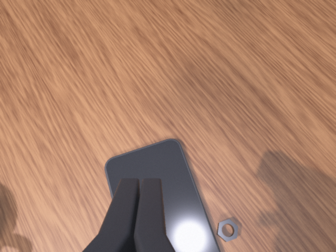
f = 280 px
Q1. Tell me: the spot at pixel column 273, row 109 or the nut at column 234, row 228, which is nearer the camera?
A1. nut at column 234, row 228

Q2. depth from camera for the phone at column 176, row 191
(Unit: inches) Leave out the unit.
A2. 9.9

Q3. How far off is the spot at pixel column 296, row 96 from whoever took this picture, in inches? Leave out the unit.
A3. 11.4

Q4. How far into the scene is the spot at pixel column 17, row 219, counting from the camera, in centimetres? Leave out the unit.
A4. 25.4

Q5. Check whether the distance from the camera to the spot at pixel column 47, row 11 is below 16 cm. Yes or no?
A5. No

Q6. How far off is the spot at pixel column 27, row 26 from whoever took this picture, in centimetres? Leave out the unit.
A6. 33.9

